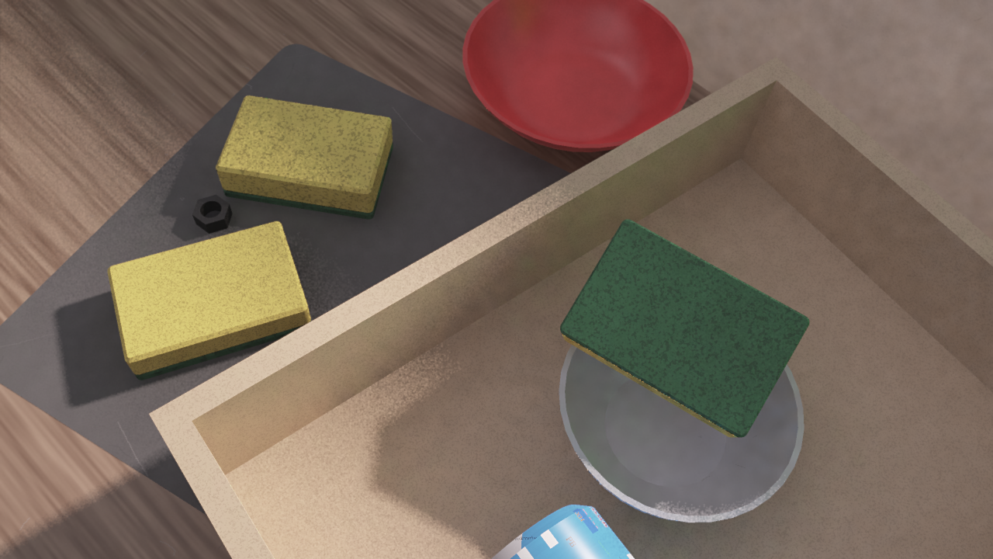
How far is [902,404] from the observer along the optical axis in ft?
1.627

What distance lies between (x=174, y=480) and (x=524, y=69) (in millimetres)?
347

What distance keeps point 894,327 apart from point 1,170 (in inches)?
21.63

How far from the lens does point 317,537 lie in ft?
1.442

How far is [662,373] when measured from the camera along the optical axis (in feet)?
1.361

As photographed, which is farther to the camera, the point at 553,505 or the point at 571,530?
the point at 553,505

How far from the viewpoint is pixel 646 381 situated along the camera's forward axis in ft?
1.363

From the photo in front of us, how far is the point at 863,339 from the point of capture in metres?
0.516

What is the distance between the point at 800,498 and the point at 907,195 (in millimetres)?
174

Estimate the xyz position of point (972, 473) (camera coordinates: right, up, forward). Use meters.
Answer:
(0.256, -0.104, 0.477)

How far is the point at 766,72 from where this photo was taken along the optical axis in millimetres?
525

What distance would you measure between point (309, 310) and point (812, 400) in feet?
0.945

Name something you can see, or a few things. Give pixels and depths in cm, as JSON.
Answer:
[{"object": "nut", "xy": [210, 206], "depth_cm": 53.7}]

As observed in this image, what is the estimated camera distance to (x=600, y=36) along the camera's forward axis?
0.622 metres

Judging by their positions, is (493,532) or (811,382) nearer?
(493,532)

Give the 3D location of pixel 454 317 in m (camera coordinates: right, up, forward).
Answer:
(-0.023, -0.021, 0.487)

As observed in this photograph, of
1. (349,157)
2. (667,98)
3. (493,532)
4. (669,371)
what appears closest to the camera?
(669,371)

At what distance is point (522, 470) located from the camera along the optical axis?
1.521 feet
